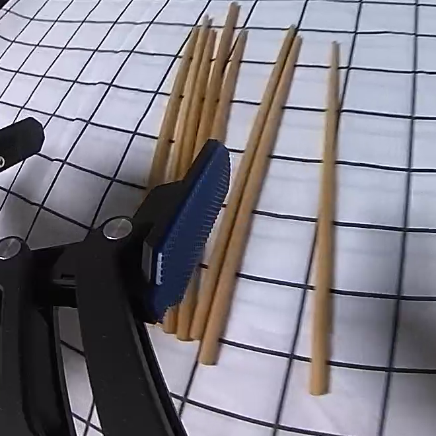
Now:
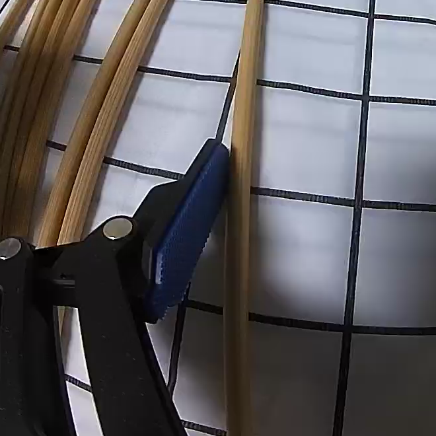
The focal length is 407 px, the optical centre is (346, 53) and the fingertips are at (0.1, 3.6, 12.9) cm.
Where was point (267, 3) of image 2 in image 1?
[341, 111]
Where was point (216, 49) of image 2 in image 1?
[311, 142]
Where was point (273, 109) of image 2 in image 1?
[350, 179]
